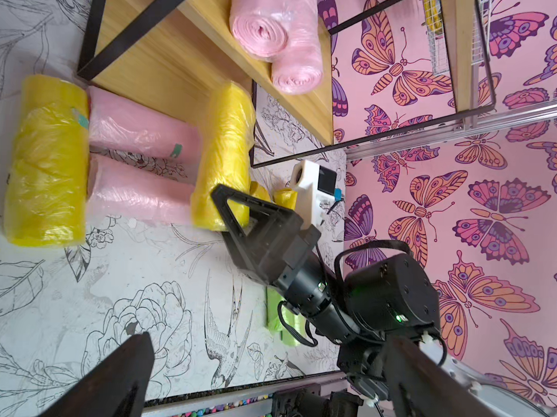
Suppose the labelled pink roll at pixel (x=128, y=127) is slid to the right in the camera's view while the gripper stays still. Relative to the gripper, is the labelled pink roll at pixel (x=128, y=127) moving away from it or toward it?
toward it
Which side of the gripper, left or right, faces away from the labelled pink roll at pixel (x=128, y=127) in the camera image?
right
